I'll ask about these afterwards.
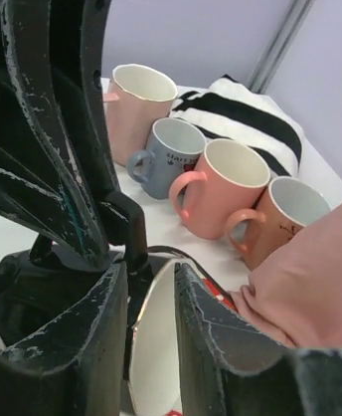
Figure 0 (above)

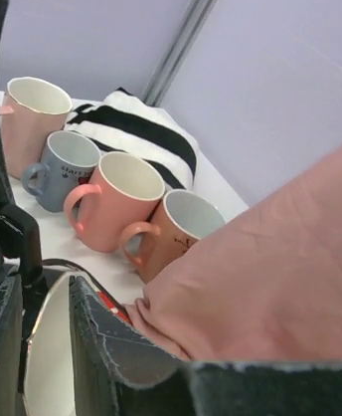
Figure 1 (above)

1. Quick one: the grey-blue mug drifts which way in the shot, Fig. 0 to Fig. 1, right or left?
Left
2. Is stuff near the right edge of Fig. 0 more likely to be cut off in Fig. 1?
No
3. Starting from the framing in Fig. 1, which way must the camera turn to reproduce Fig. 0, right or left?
Left
